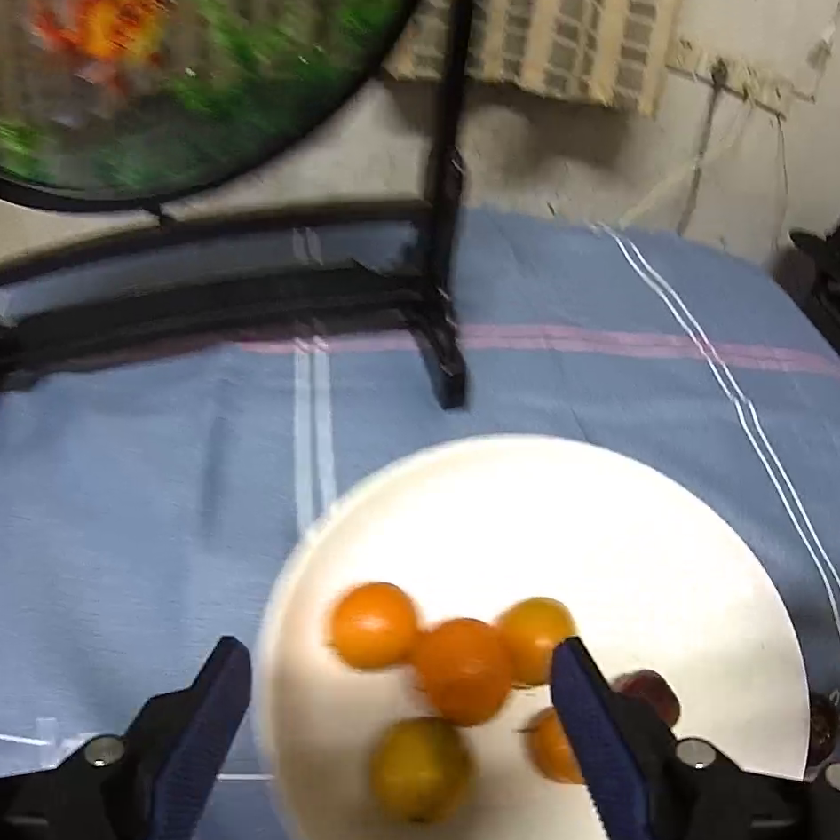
> I want a half-size crop that includes the part of the blue cloth seen at x=0, y=622. Which half do I discard, left or right?
Right.
> Of the right or left border of the picture, which does the blue cloth seen at x=0, y=622 sit away from?
Right.
